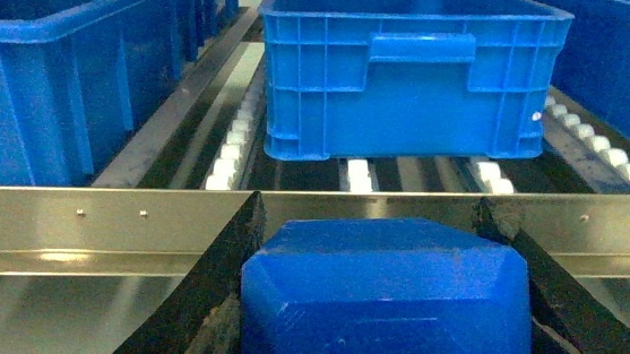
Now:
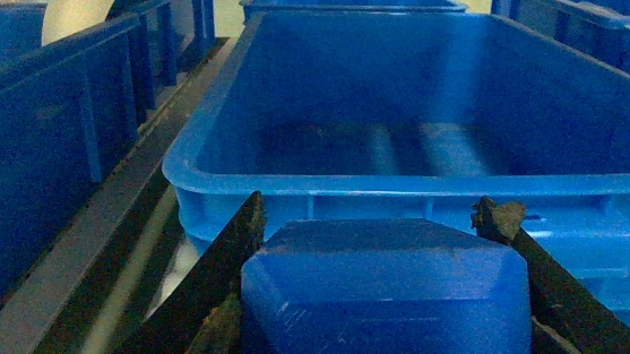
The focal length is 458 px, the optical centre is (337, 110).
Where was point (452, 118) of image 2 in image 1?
hidden
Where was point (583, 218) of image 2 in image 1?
[453, 32]
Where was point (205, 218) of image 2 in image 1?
[277, 35]
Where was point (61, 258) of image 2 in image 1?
[172, 105]
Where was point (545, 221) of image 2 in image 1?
[435, 33]
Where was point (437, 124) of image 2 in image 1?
hidden
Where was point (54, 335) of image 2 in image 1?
[180, 133]
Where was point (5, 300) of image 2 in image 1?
[142, 126]
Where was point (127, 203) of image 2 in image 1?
[203, 85]
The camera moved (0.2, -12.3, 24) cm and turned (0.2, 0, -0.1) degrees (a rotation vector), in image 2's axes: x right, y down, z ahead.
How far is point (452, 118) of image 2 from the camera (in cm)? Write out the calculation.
Match in image 1: hidden, so can't triangulate
Estimated depth ≈ 64.1 cm
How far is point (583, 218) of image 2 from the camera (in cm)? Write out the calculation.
Match in image 1: (453, 32)
Lens distortion: small
With the camera's turn undone = (453, 32) rotated by (-0.2, 0, 0.1) degrees = (453, 34)
Parallax in y = 34 − 218 = -184 px
Pixels from centre = 34 − 110 = -76 px
Depth = (focal length × move down − pixels from centre × move ahead) ÷ parallax = (458 × (-12.3) − (-76) × 24) ÷ (-184) = (-5633.4 − (-1824)) ÷ (-184) = -3809.4 ÷ (-184) = 20.7 cm
